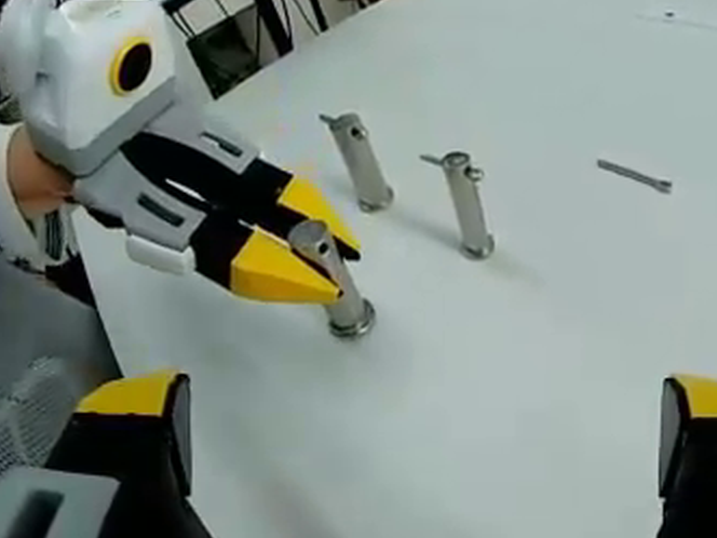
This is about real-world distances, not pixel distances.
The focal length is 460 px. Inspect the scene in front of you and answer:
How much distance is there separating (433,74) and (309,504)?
389 mm

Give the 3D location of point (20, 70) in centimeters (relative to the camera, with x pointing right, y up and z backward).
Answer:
(-14.8, 7.4, -14.2)

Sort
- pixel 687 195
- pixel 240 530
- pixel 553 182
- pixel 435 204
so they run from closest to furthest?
pixel 240 530 < pixel 687 195 < pixel 553 182 < pixel 435 204

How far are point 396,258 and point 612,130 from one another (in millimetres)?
176

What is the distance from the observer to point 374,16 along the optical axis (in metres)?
0.624

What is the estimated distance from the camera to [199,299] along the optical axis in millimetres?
308

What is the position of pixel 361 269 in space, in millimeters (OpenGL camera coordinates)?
(2, 0, -274)

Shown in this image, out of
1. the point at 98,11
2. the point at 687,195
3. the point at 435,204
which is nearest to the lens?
the point at 98,11

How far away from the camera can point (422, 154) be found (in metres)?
0.331

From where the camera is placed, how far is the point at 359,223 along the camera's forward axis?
304mm

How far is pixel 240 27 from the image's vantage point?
2.094 meters

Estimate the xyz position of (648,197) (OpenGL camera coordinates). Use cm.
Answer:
(16.8, 3.5, -22.5)

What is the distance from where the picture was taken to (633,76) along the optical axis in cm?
30.4

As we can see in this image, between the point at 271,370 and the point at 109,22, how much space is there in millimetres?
189

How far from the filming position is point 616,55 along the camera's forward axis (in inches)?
13.15

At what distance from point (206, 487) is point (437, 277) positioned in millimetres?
168

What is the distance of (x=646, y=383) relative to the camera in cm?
16.4

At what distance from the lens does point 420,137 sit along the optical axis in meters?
0.349

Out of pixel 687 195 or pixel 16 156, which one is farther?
pixel 687 195

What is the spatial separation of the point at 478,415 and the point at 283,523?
0.327ft

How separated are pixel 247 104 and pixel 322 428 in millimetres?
442

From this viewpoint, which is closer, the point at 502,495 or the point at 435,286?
the point at 502,495

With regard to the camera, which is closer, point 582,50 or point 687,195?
point 687,195
